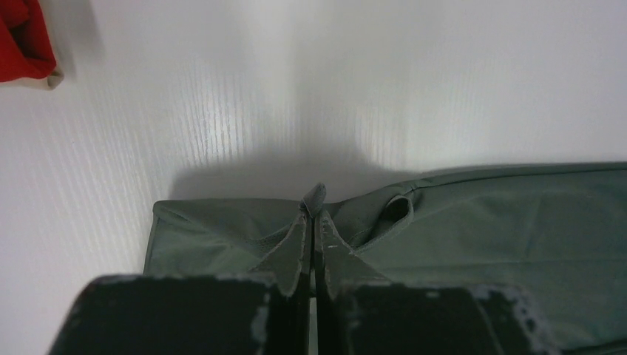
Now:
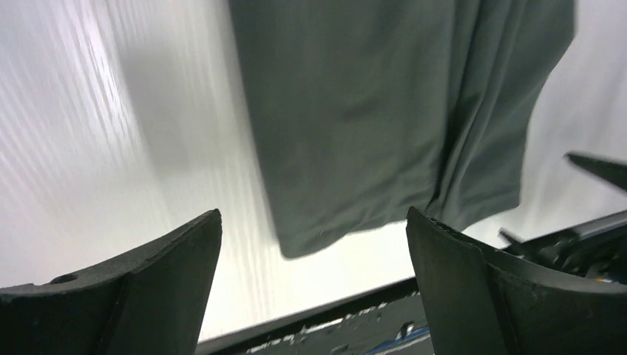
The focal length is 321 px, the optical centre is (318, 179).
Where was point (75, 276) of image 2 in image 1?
on the gripper
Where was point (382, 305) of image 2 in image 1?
out of view
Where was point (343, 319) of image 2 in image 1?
out of view
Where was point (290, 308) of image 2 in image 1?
out of view
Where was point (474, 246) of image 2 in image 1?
on the gripper
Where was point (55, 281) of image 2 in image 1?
on the gripper
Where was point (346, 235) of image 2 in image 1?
out of view
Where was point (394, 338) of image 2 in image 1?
out of view
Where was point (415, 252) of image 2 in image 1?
on the gripper
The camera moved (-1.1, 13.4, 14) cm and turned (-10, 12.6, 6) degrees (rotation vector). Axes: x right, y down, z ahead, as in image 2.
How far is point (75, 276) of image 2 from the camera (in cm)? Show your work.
Match in image 1: it moves with the camera, so can't triangulate
Depth by eye ≈ 7.7 cm
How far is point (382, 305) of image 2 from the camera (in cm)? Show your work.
Match in image 1: out of view, so can't triangulate
Depth by eye ≈ 28.4 cm
